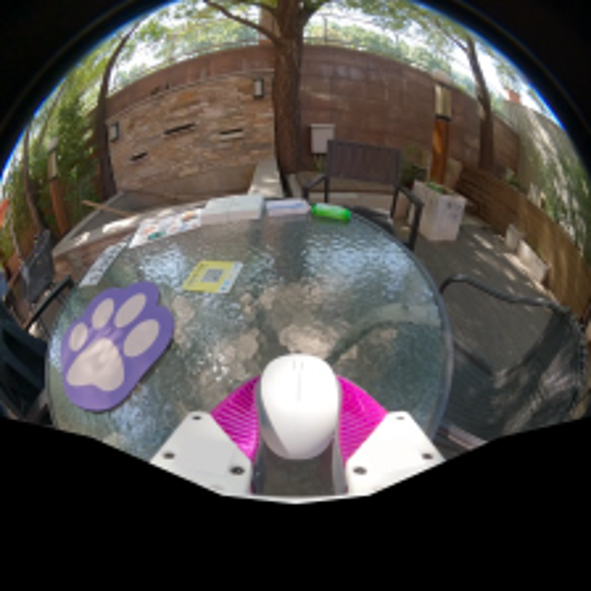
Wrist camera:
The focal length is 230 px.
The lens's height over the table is 231 mm.
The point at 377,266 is 0 mm above the table.
